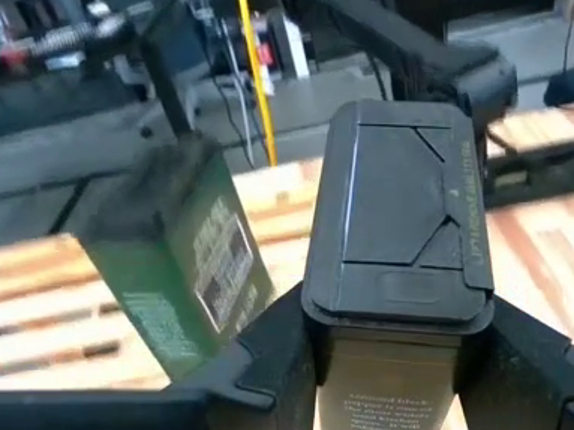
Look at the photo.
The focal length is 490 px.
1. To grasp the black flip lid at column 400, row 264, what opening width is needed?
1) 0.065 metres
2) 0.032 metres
2
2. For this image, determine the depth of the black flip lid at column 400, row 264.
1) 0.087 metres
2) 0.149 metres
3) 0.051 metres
1
